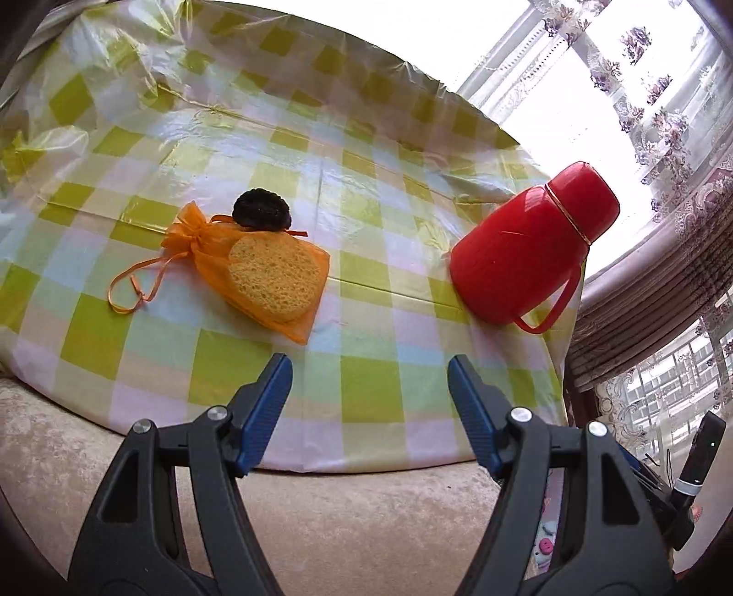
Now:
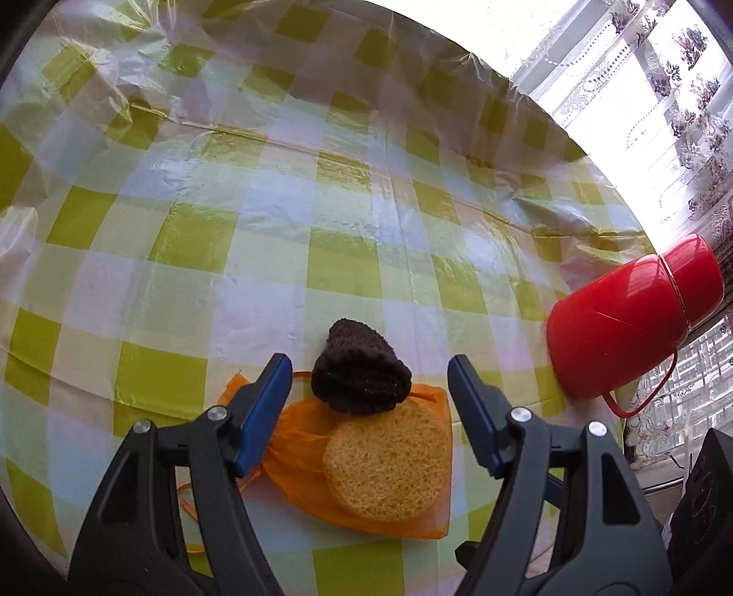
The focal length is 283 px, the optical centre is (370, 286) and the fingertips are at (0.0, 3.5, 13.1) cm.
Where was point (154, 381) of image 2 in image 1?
[146, 213]
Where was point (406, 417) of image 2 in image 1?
[288, 246]
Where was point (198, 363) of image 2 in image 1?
[174, 208]
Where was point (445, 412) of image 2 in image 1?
[324, 263]
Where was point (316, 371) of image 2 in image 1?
[235, 203]
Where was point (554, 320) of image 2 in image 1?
[455, 249]
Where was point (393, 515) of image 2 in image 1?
[262, 302]
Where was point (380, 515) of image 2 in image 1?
[252, 296]
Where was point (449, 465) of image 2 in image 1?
[316, 290]
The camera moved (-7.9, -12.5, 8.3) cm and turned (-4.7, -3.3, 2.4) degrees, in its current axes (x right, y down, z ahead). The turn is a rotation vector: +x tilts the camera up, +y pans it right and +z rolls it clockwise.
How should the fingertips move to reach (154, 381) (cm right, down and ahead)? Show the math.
Match in image 1: (146, 213)
Lens distortion: too large to triangulate
Depth: about 11.4 cm
Right of the camera: about -11.8 cm
Down from the camera: about 5.2 cm
Offset = (right, down, depth) - fingertips = (-11.8, 5.2, 11.4) - (0.0, 3.5, 13.1) = (-11.8, 1.7, -1.7) cm
Between the fingers? no
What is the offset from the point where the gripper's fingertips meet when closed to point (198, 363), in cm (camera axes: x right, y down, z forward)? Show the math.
Match in image 1: (174, 208)
Lens distortion: too large to triangulate
Depth: about 13.1 cm
Right of the camera: about -9.5 cm
Down from the camera: about 4.3 cm
Offset = (right, down, depth) - fingertips = (-9.5, 4.3, 13.1) - (0.0, 3.5, 13.1) = (-9.5, 0.8, 0.0) cm
Between the fingers? no
